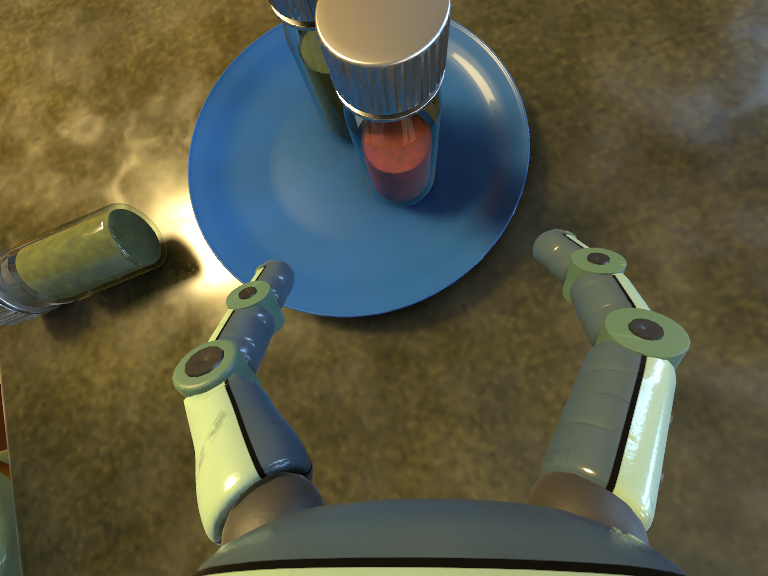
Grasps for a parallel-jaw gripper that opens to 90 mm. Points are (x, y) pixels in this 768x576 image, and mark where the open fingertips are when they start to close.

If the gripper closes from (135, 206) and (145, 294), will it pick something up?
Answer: Yes

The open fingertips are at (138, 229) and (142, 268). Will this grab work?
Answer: No

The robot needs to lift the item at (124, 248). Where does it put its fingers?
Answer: [[104, 211], [126, 320]]

